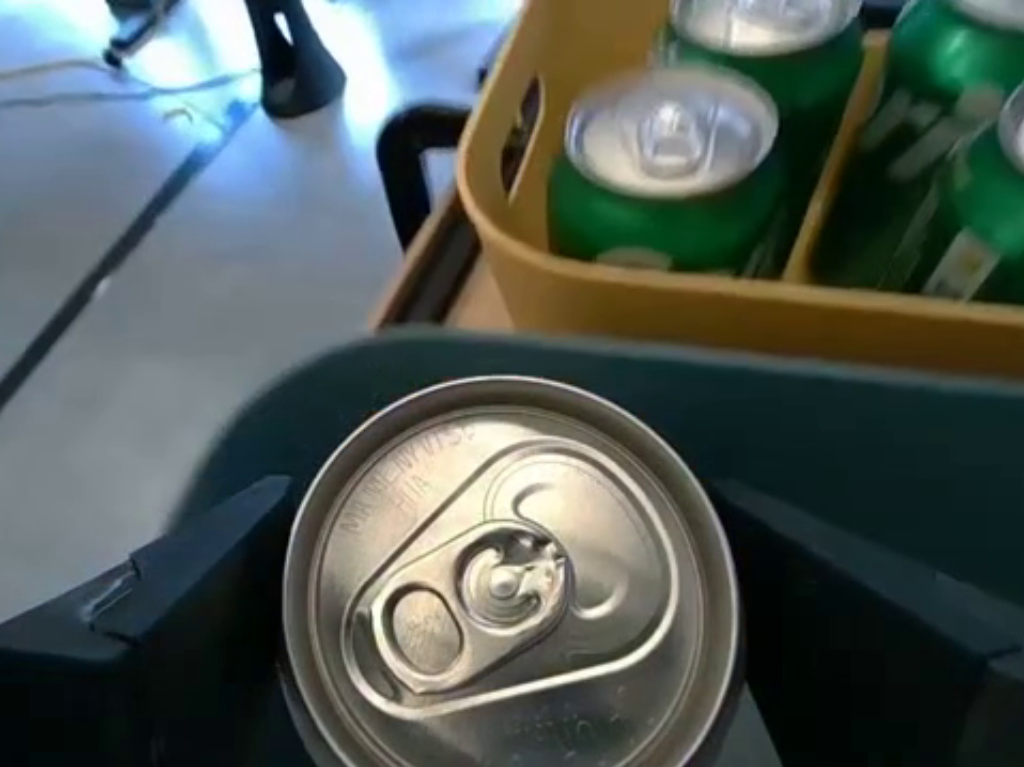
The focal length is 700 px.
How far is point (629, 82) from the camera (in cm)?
20.0
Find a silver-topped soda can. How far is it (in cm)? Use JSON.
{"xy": [514, 595], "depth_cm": 7.7}
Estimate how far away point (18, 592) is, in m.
1.300
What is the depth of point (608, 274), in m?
0.169
